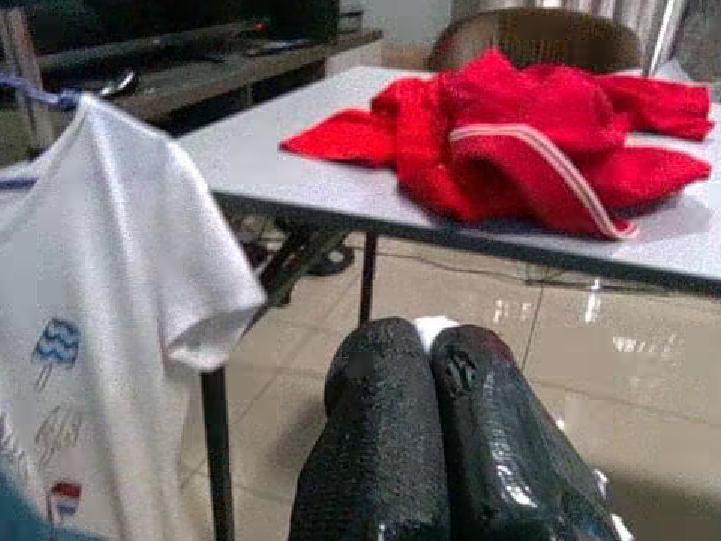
In terms of distance to the camera, between pixel (189,324) and pixel (341,459) the larger belongs to pixel (189,324).
From the lens, pixel (613,161) is about 526 millimeters away.
The real-world distance between pixel (189,324) and pixel (613,161) is approximately 390 millimeters.
